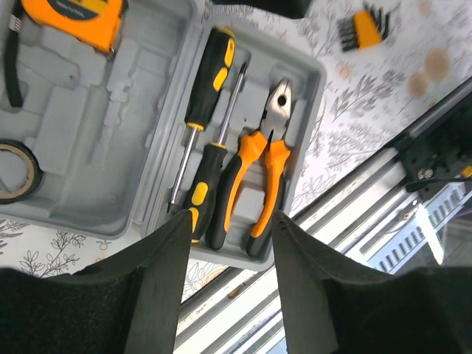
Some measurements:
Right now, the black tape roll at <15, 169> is 16.7 cm from the gripper tips.
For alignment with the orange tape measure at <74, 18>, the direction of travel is left.
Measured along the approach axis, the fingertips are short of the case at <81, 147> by 7.8 cm.
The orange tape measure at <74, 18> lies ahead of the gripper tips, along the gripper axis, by 13.1 cm.
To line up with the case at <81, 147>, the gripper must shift left.
